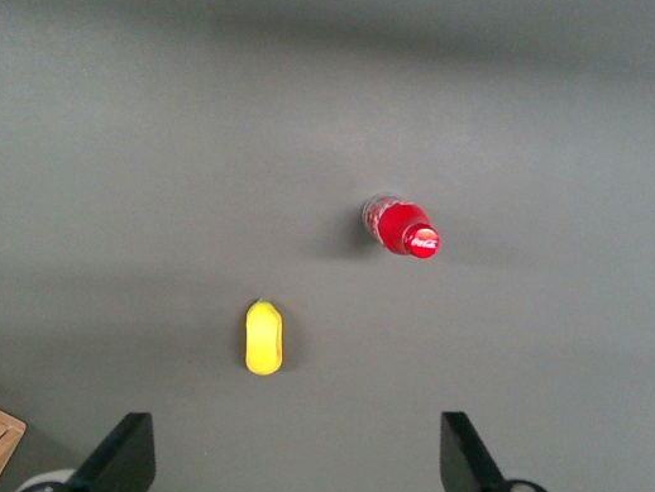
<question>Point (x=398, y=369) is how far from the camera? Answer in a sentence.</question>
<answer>Measured from the camera, point (x=398, y=369) is 64.4 centimeters away.</answer>
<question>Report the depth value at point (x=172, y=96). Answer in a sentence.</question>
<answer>Looking through the camera, point (x=172, y=96) is about 56.3 centimeters away.</answer>
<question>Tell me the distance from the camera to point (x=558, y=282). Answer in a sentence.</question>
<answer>Seen from the camera, point (x=558, y=282) lies at a depth of 63.5 centimeters.</answer>
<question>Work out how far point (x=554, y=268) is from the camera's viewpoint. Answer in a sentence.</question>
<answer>The camera depth at point (x=554, y=268) is 63.1 centimeters.</answer>
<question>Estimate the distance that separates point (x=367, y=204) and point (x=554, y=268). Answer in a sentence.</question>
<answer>Taking depth into account, point (x=367, y=204) and point (x=554, y=268) are 25.2 centimeters apart.</answer>
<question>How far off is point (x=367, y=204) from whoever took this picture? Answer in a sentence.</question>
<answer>Point (x=367, y=204) appears at a camera distance of 59.4 centimeters.</answer>
